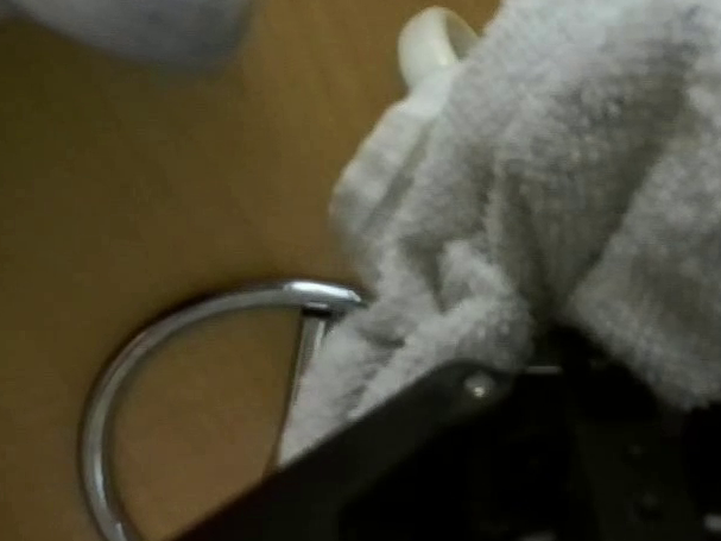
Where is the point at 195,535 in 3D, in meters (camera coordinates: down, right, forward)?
(0.028, -0.017, 0.096)

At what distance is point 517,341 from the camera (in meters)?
0.128

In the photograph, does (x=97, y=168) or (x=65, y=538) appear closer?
(x=97, y=168)

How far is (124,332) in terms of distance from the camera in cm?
26.1

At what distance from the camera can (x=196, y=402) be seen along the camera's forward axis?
0.268 meters

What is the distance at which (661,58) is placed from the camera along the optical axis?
0.318 ft

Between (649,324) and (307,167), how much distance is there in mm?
140

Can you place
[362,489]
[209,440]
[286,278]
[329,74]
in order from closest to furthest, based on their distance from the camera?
[362,489]
[329,74]
[286,278]
[209,440]

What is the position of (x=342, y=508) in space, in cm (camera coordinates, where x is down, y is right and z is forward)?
(2.6, -0.2, 9.7)

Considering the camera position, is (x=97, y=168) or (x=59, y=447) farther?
(x=59, y=447)

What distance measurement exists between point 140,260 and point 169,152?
0.033 meters

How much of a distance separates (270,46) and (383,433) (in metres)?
0.140

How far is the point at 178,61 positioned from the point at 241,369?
0.147m

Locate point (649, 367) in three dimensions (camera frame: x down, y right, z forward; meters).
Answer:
(0.013, 0.038, 0.113)

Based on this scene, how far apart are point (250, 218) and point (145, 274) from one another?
0.035 metres

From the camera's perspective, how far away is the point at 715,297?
0.333 ft

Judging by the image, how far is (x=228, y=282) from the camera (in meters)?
0.251

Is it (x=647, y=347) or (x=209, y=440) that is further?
(x=209, y=440)

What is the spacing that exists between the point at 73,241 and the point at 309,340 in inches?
2.77

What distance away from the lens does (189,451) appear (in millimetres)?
275

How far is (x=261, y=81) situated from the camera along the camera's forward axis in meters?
0.228

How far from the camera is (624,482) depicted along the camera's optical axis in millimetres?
92

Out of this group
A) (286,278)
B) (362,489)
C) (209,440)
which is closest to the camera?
(362,489)
